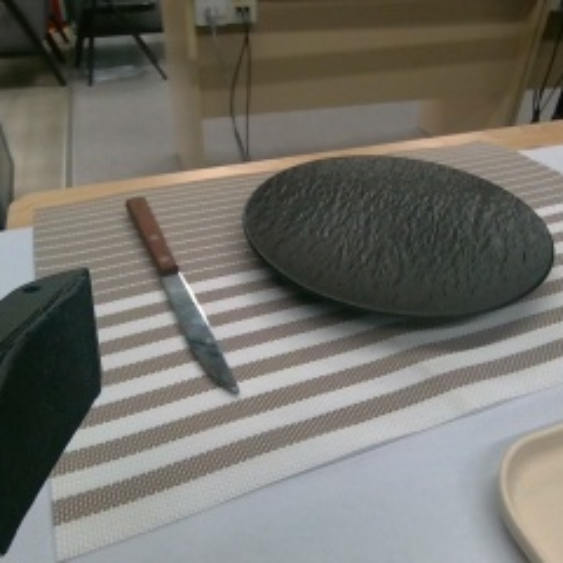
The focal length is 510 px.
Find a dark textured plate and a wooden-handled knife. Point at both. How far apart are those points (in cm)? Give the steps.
Dark textured plate: at (397, 231), depth ≈ 37.0 cm
Wooden-handled knife: at (184, 292), depth ≈ 31.5 cm
Offset across the image ≈ 15.1 cm
Depth offset = 37.0 − 31.5 = 5.5 cm
Straight-line distance = √(offset across the image² + depth offset²) = √(15.1² + 5.5²) = 16.1 cm
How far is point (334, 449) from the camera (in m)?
0.232
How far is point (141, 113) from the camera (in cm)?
251.7
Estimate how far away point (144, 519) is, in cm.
20.5
